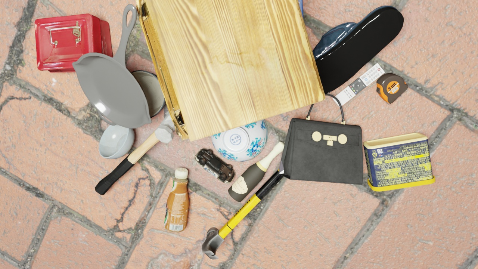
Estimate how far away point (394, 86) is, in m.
0.750
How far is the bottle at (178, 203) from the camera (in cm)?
88.7
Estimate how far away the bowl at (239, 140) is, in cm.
82.1
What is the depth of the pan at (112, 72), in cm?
72.3
